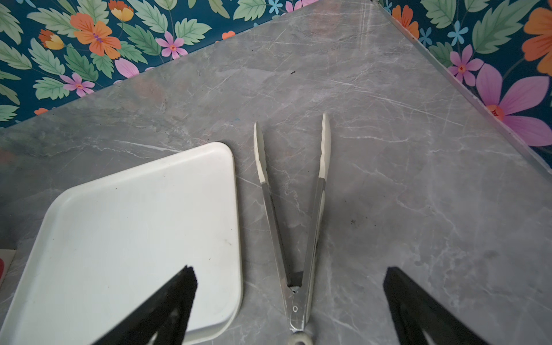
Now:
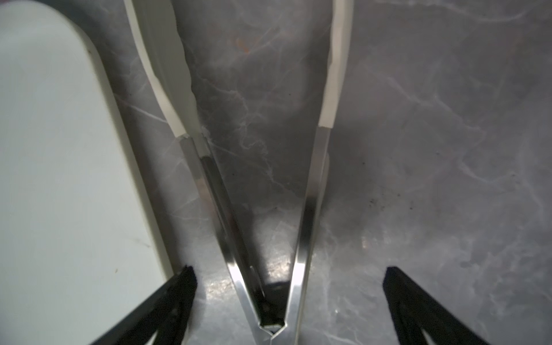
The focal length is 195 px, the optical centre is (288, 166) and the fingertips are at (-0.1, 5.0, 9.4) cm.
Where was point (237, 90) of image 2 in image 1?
[285, 170]
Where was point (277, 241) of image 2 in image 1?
[300, 244]
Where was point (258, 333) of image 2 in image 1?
[286, 292]
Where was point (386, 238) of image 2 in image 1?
[363, 244]
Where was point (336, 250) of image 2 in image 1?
[334, 251]
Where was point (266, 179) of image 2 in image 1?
[296, 209]
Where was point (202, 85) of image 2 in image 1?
[270, 168]
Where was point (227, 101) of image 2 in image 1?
[281, 174]
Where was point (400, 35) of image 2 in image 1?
[355, 148]
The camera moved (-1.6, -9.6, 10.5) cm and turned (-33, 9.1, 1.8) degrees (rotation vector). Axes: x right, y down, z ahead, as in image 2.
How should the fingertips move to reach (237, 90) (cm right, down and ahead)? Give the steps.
Match in image 1: (285, 170)
Lens distortion: small, but non-square pixels can throw off triangulation
Depth ~ 11.6 cm
Right of the camera ~ -3.0 cm
Down from the camera ~ -4.3 cm
Offset = (right, down, depth) - fingertips = (-3.0, -4.3, 11.6) - (-0.1, 5.0, 9.4) = (-2.9, -9.3, 2.2) cm
Between the fingers? no
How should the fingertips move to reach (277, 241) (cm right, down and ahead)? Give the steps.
Match in image 1: (300, 244)
Lens distortion: small
With the camera's turn undone = (300, 244) rotated by (33, -9.1, -1.8) degrees = (269, 127)
Disparity in y = 127 - 241 = -114 px
Pixels from centre = 127 - 166 = -39 px
Depth = (focal length * move down - pixels from centre * move ahead) / disparity = (195 * (-9.6) - (-39) * 10.5) / (-114) = (-1872 - (-409.5)) / (-114) = -1462.5 / (-114) = 12.8 cm
Right of the camera ~ -0.8 cm
Down from the camera ~ 4.6 cm
Offset = (right, down, depth) - fingertips = (-0.8, 4.6, 12.8) - (-0.1, 5.0, 9.4) = (-0.7, -0.4, 3.4) cm
Between the fingers? no
